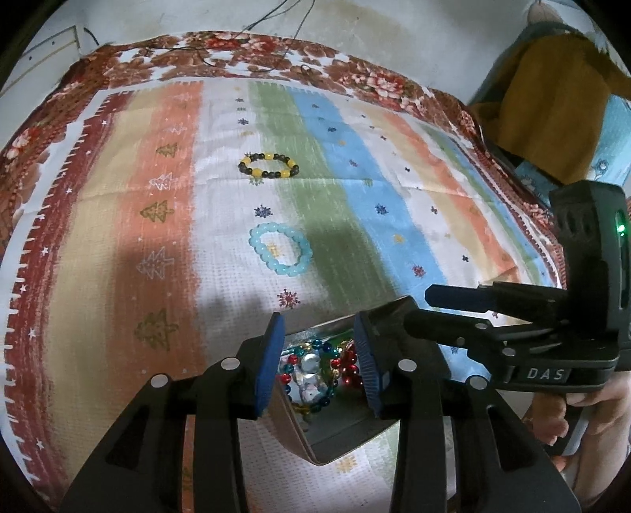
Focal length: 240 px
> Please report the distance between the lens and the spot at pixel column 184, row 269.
21.3 cm
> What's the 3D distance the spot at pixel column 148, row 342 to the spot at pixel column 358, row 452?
21.6 cm
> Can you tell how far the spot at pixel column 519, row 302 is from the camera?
13.4 cm
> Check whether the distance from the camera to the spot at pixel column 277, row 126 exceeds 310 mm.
yes
